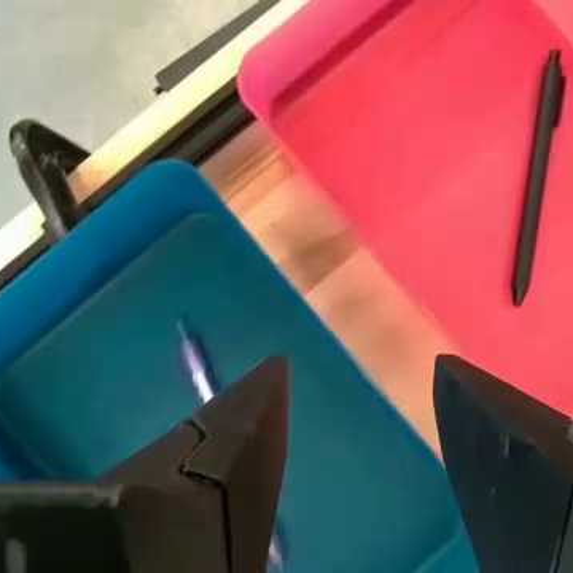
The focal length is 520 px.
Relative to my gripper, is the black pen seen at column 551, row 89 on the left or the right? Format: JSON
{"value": "right"}
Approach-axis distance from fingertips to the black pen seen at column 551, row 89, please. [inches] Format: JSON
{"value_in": 8.4}
